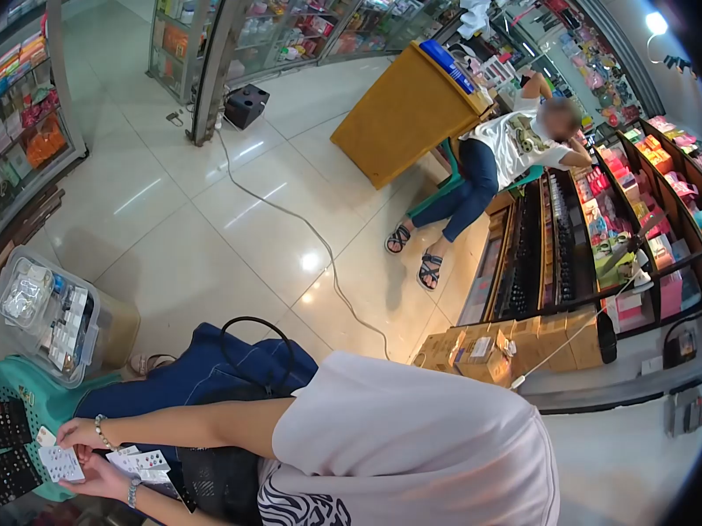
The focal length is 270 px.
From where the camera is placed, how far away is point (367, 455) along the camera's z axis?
125 millimetres

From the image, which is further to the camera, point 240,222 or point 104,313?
point 240,222

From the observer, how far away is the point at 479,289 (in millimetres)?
1602

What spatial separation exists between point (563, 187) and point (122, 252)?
305.1 cm

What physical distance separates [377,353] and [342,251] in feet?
1.612

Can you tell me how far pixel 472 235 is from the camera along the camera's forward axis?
1901 mm

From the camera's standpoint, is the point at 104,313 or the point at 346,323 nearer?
the point at 104,313

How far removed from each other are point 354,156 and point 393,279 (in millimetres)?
717

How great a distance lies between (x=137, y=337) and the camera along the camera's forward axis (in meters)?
0.677

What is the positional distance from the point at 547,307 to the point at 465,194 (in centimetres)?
66.8

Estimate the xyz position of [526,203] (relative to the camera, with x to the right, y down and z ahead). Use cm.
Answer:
(151.9, -51.0, 192.2)

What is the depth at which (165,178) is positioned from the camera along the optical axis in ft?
2.841

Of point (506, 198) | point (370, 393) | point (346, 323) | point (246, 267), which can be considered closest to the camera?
point (370, 393)

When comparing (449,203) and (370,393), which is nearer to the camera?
(370,393)

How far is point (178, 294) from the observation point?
0.799m

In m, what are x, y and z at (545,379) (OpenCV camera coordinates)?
(1.005, 0.578, 1.011)

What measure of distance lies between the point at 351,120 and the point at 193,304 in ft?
3.697

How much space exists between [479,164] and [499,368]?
0.910 m

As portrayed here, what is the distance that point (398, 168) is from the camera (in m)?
1.348

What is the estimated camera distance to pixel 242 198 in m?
1.022

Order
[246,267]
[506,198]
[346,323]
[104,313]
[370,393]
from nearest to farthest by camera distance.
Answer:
[370,393] < [104,313] < [246,267] < [346,323] < [506,198]

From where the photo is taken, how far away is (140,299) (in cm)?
73.7

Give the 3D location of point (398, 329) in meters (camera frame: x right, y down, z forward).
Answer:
(0.231, 0.316, 1.256)
